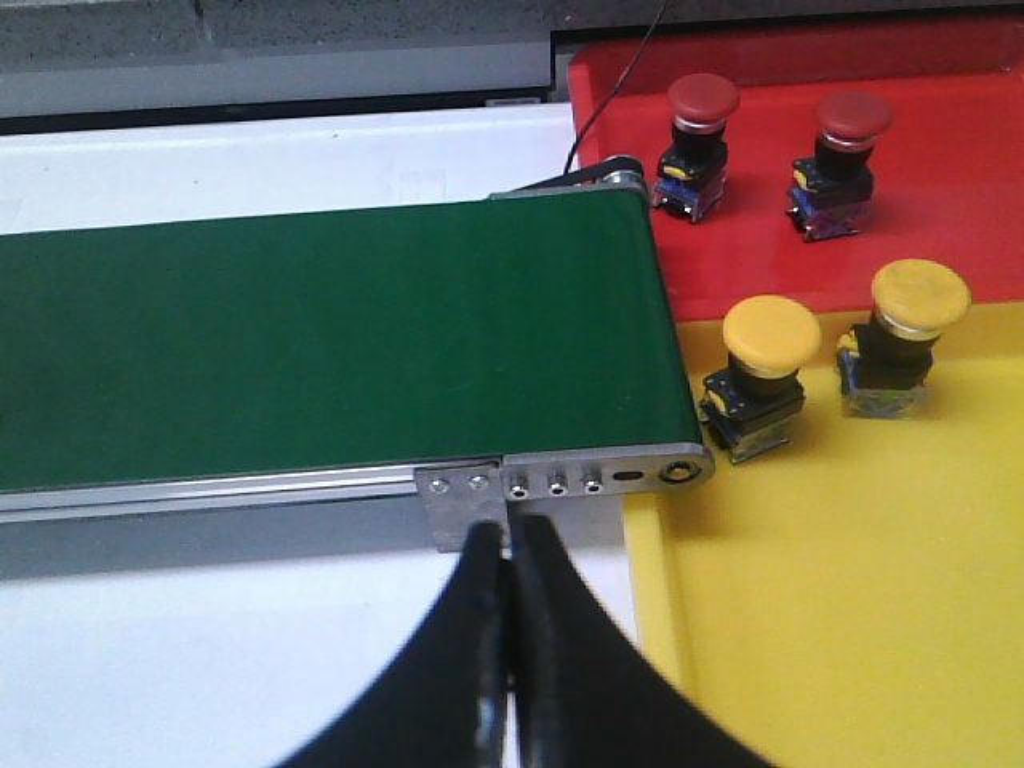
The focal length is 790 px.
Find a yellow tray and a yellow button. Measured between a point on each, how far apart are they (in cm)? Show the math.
Yellow tray: at (829, 591), depth ≈ 32.6 cm
Yellow button: at (770, 332), depth ≈ 31.5 cm
Difference across the image ≈ 11.0 cm
Depth difference = 32.6 - 31.5 = 1.1 cm
Total distance = √(difference across the image² + depth difference²) = √(11.0² + 1.1²) = 11.1 cm
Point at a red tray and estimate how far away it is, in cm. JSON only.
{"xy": [948, 164], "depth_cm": 48.6}
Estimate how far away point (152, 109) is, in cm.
56.9
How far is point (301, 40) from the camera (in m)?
0.510
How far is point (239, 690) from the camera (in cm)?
32.0
